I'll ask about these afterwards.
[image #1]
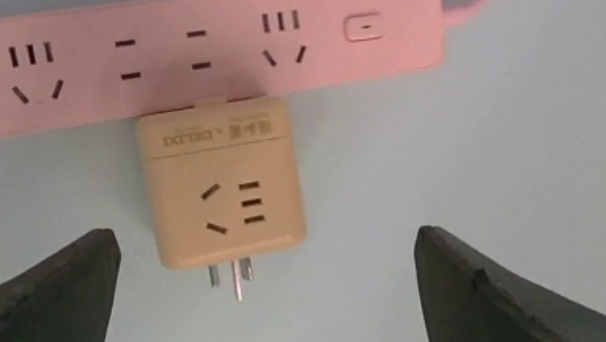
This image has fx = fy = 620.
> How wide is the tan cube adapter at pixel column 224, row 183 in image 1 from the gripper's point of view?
5.4 cm
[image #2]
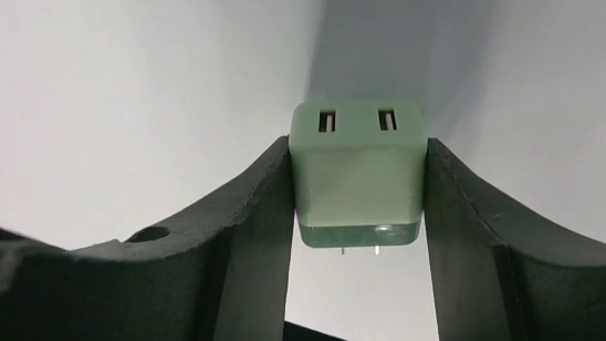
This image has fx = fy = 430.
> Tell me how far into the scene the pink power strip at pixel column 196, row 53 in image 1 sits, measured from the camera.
24.8 cm
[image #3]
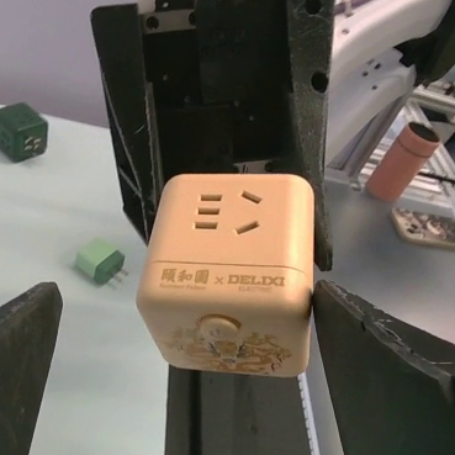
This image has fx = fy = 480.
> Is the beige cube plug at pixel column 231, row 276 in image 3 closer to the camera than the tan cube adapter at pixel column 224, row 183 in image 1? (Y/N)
Y
